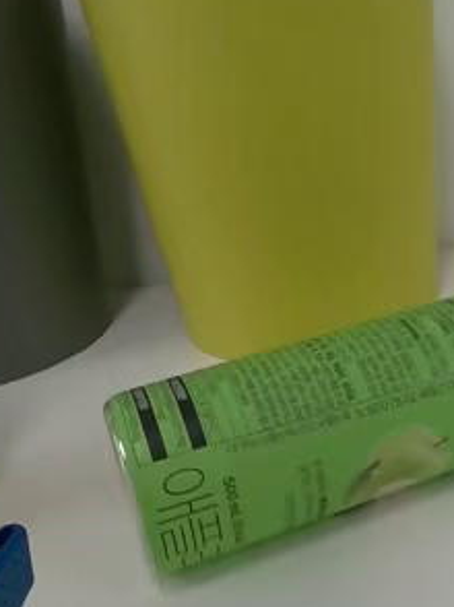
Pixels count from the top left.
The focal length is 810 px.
Prompt: Roughly how far is the surface at column 395, row 572 from the surface at column 292, row 296 in the actual scene, in mm? Leave out the unit.
Response: 193

Prompt: What's the z-distance of the green bottle seen at column 358, row 436 from the camera, in mm? Leave out the unit.
Response: 270

Prompt: Could you work out the distance between the green bottle seen at column 358, row 436 and the surface at column 310, row 81, in mm? Leave out the unit.
Response: 189

Prompt: Measure the straight-line distance from the light green bin seen at column 281, row 120 to the surface at column 335, row 533. Use mm. Leave out the unit.
Response: 200

